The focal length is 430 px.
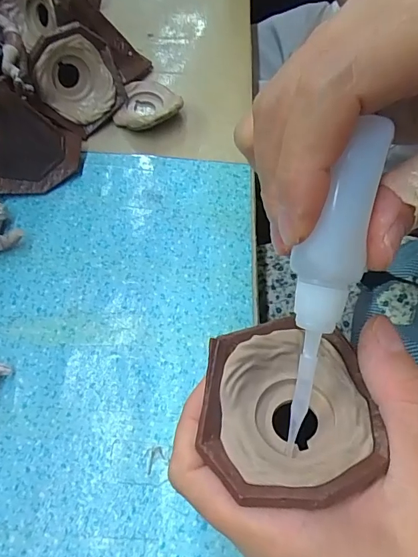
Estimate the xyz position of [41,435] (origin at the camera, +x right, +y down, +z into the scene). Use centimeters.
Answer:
(-8.4, 7.9, 21.4)

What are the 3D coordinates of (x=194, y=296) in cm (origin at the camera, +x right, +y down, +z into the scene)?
(-0.9, 1.1, 25.5)

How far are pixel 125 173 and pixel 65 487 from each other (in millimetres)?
195

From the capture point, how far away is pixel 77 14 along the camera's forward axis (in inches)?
11.51

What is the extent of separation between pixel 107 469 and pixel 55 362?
0.205ft

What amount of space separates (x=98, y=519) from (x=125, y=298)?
11.3 cm

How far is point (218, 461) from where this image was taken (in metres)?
0.144

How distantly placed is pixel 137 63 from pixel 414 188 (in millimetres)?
269

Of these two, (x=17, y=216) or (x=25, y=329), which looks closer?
(x=25, y=329)

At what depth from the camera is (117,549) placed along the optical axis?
193mm

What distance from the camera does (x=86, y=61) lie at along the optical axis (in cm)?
29.3

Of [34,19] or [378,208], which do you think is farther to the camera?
[34,19]

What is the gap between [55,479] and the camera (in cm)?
20.6

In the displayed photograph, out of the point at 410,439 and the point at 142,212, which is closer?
the point at 410,439

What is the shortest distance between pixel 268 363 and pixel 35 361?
0.454ft

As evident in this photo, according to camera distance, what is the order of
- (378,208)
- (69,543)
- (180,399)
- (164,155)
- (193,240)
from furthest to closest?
(164,155)
(193,240)
(180,399)
(69,543)
(378,208)

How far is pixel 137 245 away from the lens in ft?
0.881

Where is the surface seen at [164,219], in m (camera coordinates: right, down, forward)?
(-0.029, -0.039, 0.279)

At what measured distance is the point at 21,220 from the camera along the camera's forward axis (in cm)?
27.3

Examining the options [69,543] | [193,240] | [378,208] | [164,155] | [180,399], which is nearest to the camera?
[378,208]

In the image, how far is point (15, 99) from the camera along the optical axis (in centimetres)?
24.2

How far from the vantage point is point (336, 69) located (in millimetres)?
104

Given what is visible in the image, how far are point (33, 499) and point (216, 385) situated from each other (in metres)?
0.117
